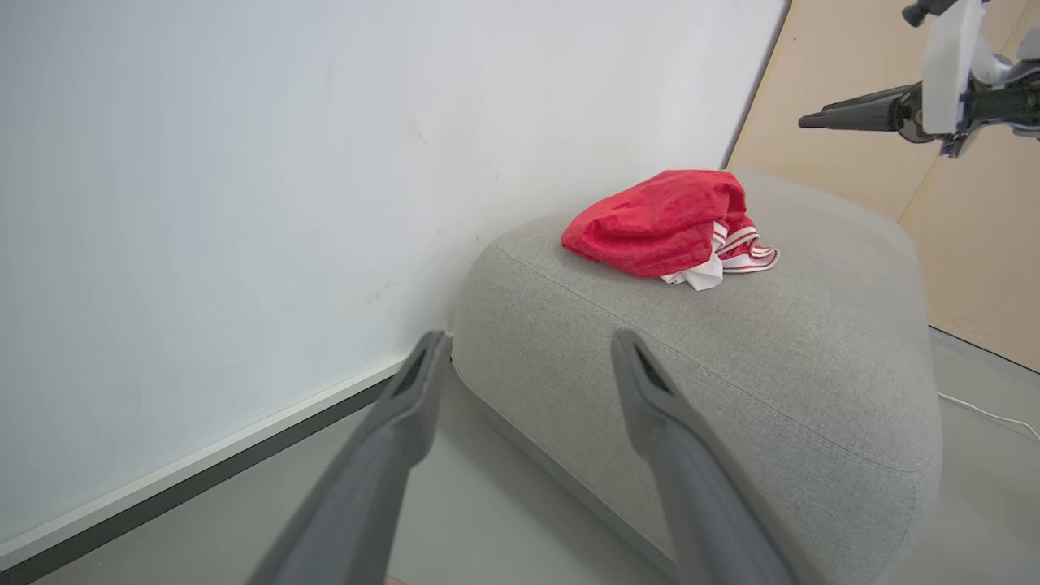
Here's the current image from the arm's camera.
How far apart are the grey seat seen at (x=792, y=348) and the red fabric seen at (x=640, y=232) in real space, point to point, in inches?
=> 7.6 inches
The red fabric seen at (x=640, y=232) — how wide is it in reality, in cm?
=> 18.2 centimetres
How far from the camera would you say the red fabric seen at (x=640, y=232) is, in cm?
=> 43.9 centimetres
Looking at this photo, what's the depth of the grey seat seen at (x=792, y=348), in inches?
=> 15.4 inches
